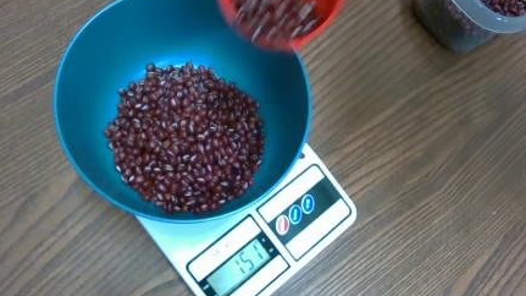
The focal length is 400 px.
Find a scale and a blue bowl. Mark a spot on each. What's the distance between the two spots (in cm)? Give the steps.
Scale: at (239, 253), depth ≈ 32.3 cm
Blue bowl: at (162, 27), depth ≈ 30.3 cm
Offset across the image ≈ 18.6 cm
Depth offset = 32.3 − 30.3 = 2.0 cm
Total distance = √(offset across the image² + depth offset²) = √(18.6² + 2.0²) = 18.7 cm
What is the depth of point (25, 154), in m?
0.34
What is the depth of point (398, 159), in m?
0.38
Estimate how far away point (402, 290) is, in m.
0.35
